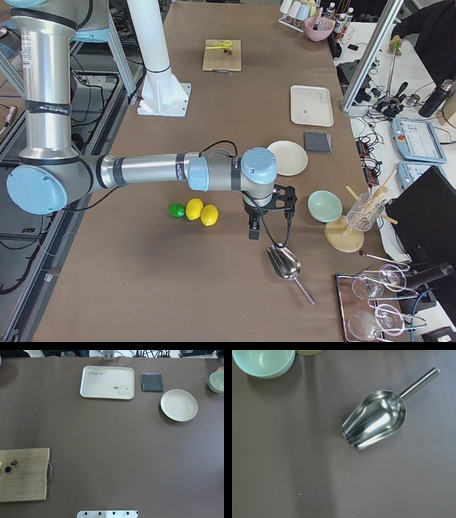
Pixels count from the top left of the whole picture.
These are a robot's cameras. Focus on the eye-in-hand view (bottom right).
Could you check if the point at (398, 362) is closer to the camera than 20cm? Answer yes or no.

No.

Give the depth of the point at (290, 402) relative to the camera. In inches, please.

15.4in.

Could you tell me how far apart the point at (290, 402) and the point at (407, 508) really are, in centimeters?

36.8cm.

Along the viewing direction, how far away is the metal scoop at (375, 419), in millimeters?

359mm.

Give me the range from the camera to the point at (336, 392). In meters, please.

0.389m.

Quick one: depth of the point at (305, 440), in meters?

0.384m.

